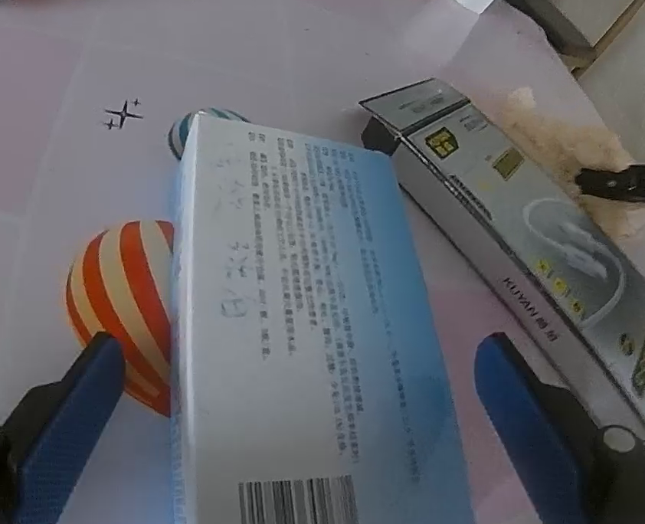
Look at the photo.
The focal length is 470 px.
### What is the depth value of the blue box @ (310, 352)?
0.112 m.

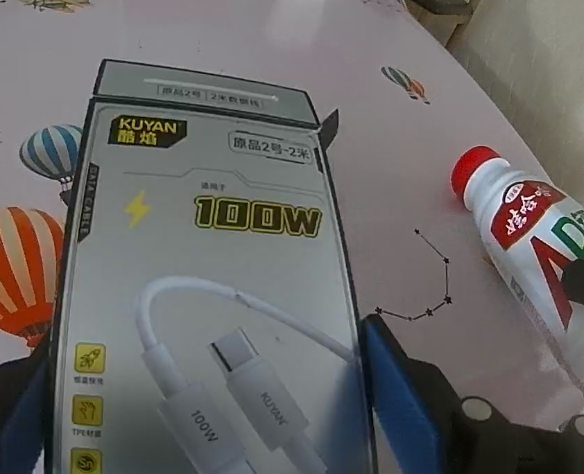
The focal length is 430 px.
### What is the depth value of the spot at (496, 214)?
0.224 m.

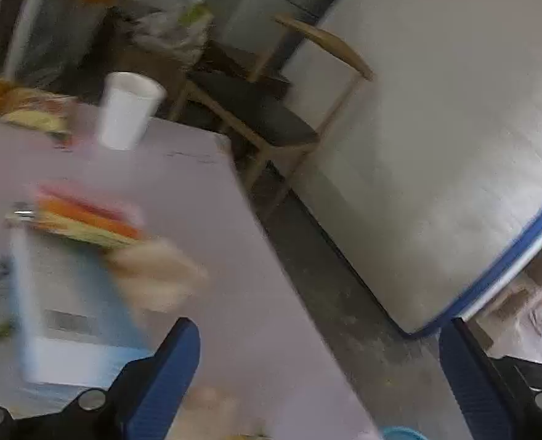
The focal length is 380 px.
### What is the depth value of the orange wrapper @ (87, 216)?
0.247 m.

